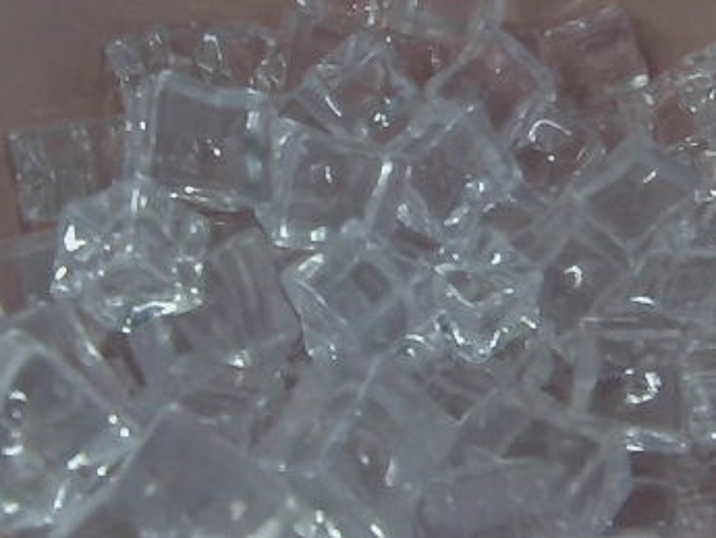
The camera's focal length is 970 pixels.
Would you say the point at column 92, row 82 sits under 50cm away from the camera?
Yes
does the point at column 337, row 470 sit further than 11cm away from the lens
Yes
The point at column 312, row 458 is how far from the camera, in cm? Roughly is fine. Tell me briefly.
About 15cm.
How long would a straight line from the point at column 337, row 470 to the point at column 254, row 115 be, in cm? Roughly is fine. Answer in a sentence.
I'd say 8cm.
Find the distance between the point at column 619, row 19 and the camera. (in cm) Roughly is fine. Tell me briefly.
Roughly 23cm from the viewpoint.
Relative to the camera, is the point at column 254, row 115 nearer than the point at column 59, row 283?
No
Let me check the distance from the point at column 92, row 82 to the point at column 312, row 458. (in cm) Roughly is fine. Answer in a sentence.
I'd say 10cm.
depth from camera for the point at column 441, row 526
(in cm) Roughly is fine. Tell me briefly.
15cm, roughly.
